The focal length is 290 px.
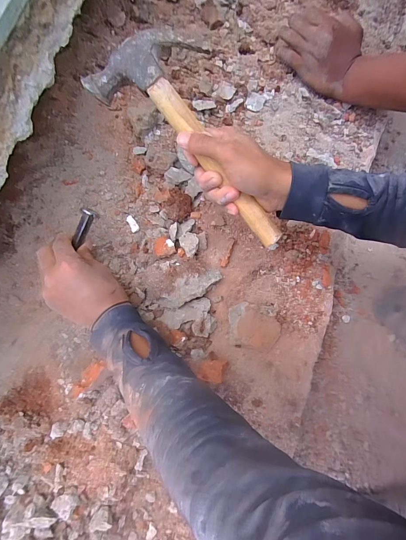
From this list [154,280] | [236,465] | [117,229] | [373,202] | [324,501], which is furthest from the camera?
[117,229]

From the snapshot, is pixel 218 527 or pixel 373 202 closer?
pixel 218 527

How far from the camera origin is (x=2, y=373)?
0.392 m

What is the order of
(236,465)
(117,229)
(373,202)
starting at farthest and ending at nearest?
(117,229) → (373,202) → (236,465)

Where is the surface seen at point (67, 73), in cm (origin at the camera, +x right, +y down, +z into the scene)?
(-20.3, -30.0, 47.4)

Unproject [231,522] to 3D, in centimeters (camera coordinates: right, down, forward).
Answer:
(1.7, 14.6, 15.8)

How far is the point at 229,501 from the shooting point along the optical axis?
0.167 meters

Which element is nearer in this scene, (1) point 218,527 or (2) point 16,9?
(1) point 218,527

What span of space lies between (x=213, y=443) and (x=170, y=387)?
0.064 meters

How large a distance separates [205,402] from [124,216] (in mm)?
306

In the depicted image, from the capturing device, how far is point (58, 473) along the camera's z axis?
1.154ft

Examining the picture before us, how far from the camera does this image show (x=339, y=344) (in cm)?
45.8

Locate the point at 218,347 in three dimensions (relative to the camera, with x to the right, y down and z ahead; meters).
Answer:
(0.025, 0.113, 0.402)

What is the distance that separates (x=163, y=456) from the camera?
20.6cm

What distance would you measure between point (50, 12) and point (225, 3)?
1.083ft

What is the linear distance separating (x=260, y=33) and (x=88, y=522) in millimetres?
779

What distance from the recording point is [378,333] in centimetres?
46.6

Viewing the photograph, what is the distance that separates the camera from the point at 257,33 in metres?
0.512

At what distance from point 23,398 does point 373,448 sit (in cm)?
51.6

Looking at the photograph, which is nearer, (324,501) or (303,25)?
(324,501)

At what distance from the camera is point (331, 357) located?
44.9 cm

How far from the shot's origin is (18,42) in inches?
12.36

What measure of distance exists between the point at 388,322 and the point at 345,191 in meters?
0.297
